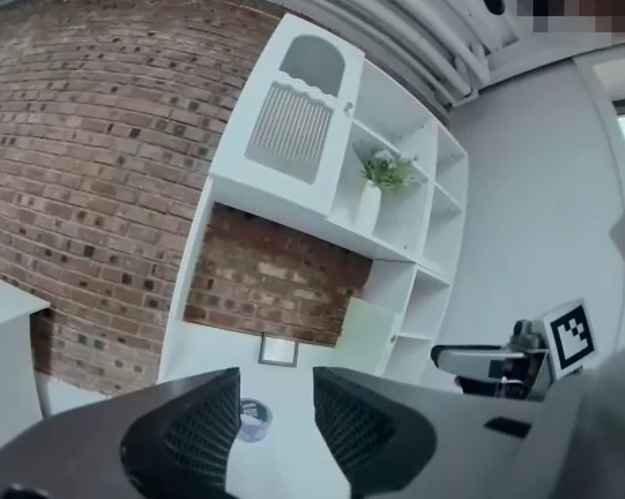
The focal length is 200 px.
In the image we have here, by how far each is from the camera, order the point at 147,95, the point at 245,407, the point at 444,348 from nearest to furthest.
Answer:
the point at 444,348
the point at 245,407
the point at 147,95

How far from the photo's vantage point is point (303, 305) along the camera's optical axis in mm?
872

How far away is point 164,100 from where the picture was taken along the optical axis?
0.593 metres

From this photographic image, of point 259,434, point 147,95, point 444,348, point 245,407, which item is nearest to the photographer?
point 444,348

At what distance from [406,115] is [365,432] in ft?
3.620

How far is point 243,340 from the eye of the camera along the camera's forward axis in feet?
2.204

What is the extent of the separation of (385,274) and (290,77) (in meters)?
0.763

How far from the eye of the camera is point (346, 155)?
763 millimetres

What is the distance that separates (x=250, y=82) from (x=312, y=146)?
0.757 ft

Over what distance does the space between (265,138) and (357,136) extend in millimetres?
337

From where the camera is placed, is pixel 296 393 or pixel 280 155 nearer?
pixel 280 155

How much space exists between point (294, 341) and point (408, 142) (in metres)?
1.028

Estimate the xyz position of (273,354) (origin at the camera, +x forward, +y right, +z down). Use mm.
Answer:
(695, -138, 391)

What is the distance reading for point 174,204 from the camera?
63.5 centimetres

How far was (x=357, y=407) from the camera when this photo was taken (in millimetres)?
73

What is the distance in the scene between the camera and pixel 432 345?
0.810 metres

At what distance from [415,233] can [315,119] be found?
52.6 cm

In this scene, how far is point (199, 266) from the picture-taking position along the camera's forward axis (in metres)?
0.676

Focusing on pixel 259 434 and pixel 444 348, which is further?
pixel 259 434

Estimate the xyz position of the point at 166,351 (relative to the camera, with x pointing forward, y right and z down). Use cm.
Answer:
(36.5, -33.1, 23.7)

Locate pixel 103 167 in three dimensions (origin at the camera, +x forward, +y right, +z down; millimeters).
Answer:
(501, -755, -329)

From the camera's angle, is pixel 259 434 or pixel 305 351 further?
pixel 305 351

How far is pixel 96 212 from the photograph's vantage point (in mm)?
497
